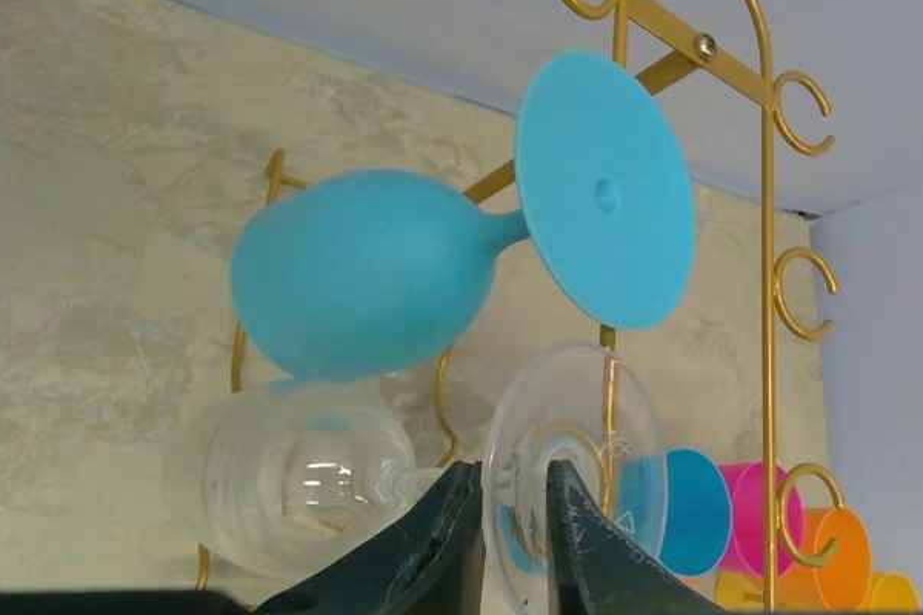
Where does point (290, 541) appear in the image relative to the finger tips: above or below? below
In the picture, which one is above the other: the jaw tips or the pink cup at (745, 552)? the jaw tips
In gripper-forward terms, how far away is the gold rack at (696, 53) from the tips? 6.0 in
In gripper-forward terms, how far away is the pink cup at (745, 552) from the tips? 5.9 in
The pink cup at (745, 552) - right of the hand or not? yes
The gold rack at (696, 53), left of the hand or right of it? right
